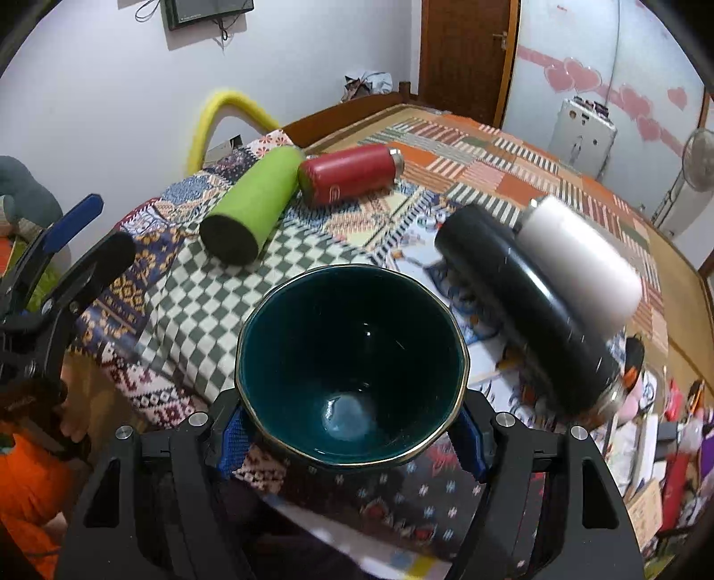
<question>Where along the depth axis is the spot at (x=513, y=131), counting from the camera? Measure in m.</question>
<answer>1.486 metres or so.</answer>
<question>Where along the depth axis is the spot at (x=517, y=319), counting from the camera? Measure in m.</question>
<answer>0.174 metres or so.</answer>
<question>Where along the depth axis is the spot at (x=302, y=212), counting from the camera? Measure in m.</question>
<answer>0.315 metres or so.</answer>
<question>Where along the depth axis is the spot at (x=441, y=280), counting from the camera? Measure in m.</question>
<answer>0.245 metres or so.</answer>
<question>Where along the depth axis is the spot at (x=340, y=166), counting from the camera? Measure in m.</question>
<answer>0.283 metres or so.</answer>
<question>Where along the depth axis is the spot at (x=153, y=185), counting from the camera? Measure in m.</question>
<answer>0.917 metres or so.</answer>
